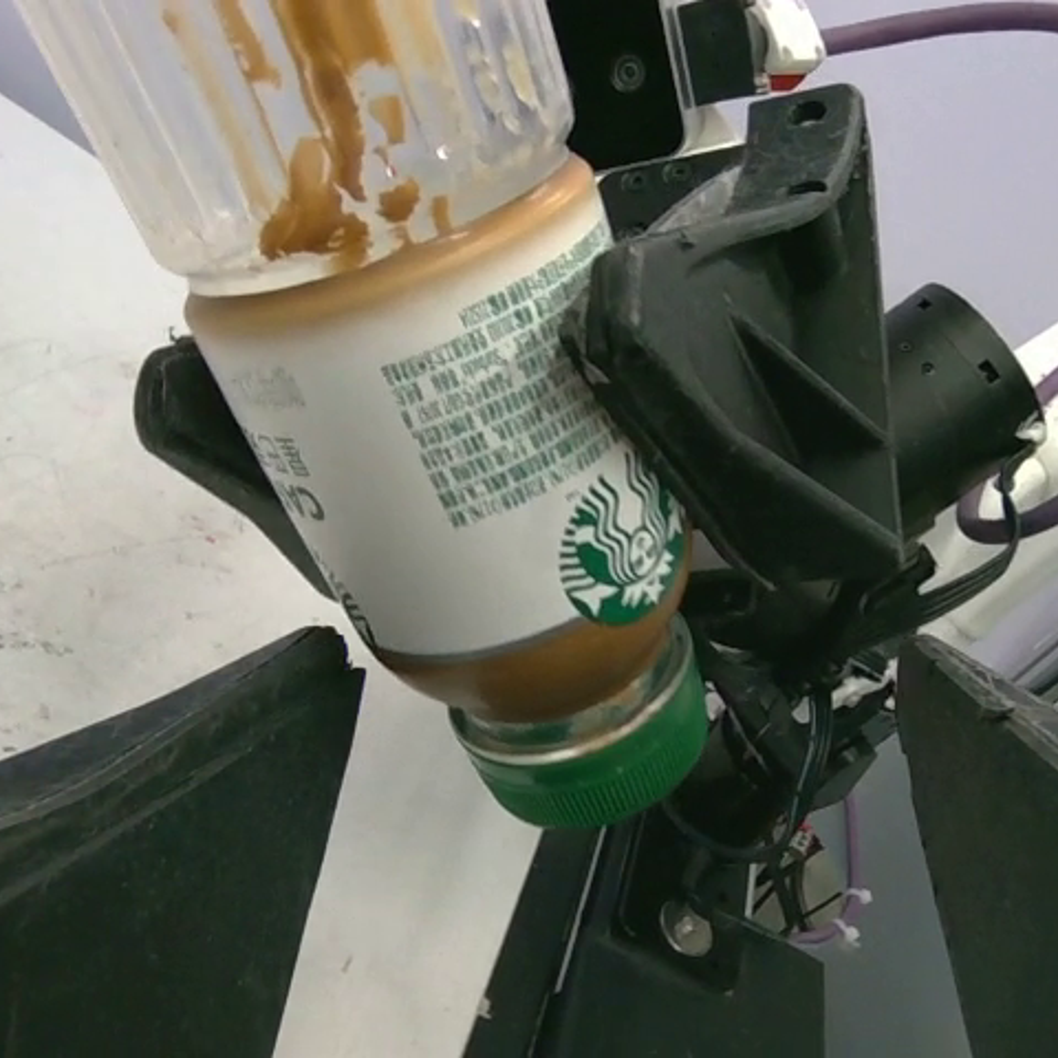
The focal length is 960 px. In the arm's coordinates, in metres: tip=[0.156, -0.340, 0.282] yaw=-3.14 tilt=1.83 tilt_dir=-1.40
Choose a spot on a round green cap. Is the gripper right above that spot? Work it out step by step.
Round green cap: pixel (583, 761)
Going straight down, the gripper lands at: (618, 648)
Offset right in the image ≈ -0.001 m
Offset up in the image ≈ -0.021 m
Image right, in the arm's axes = (cos(yaw), sin(yaw)) = (cos(-3.14), sin(-3.14)) = (-1.000, -0.002)
Image up, in the arm's axes = (-sin(yaw), cos(yaw)) = (0.002, -1.000)
Move = offset right × image right + offset up × image up = -0.001 × (-1.000, -0.002) + (-0.021) × (0.002, -1.000) = (0.001, 0.021) m
New position = tip + move = (0.156, -0.340) + (0.001, 0.021) = (0.157, -0.319) m
Length of the move = √(0.001² + 0.021²) = 0.021 m
Lined up (within 0.02 m)? 0.021 ≥ 0.02, so no
